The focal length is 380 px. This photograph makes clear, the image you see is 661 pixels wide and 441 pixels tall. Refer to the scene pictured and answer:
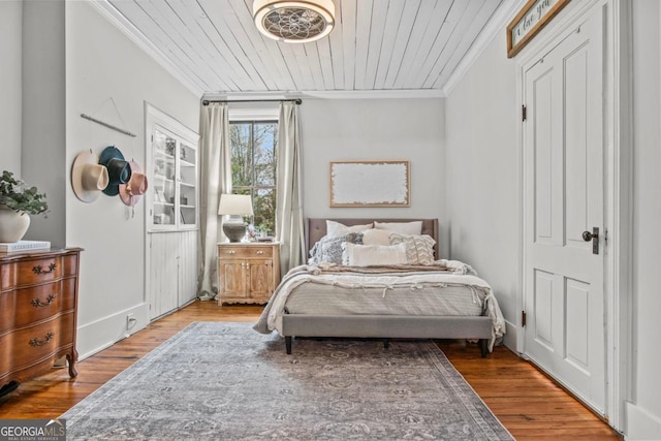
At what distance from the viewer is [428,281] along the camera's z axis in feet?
9.79

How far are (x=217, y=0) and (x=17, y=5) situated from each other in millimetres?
1382

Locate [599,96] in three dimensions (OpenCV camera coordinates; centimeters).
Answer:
(144, -66, 204)

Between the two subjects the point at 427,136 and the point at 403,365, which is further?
the point at 427,136

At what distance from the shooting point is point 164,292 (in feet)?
13.8

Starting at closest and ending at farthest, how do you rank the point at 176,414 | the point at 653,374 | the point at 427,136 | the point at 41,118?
1. the point at 653,374
2. the point at 176,414
3. the point at 41,118
4. the point at 427,136

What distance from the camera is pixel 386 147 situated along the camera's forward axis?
5145 millimetres

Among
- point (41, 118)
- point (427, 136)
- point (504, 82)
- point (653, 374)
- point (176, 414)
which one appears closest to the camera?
point (653, 374)

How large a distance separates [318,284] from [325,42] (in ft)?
7.63

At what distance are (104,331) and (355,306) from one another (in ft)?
6.82

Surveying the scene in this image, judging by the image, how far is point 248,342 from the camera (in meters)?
3.28

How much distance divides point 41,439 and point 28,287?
81cm

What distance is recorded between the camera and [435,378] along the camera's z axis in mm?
2525

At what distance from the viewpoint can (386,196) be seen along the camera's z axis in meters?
5.10

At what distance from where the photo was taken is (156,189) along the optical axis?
4.07m

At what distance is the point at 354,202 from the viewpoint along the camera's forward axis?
5.12m

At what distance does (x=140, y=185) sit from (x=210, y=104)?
82.3 inches

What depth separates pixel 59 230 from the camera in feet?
8.93

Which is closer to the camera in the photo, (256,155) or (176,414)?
(176,414)

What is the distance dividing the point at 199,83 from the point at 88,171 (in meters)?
2.38

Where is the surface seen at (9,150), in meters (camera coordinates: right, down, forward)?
(-2.23, -0.49, 2.64)

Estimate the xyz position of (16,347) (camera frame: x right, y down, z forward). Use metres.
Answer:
(-1.74, 0.70, 2.10)

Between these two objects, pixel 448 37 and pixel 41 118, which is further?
pixel 448 37
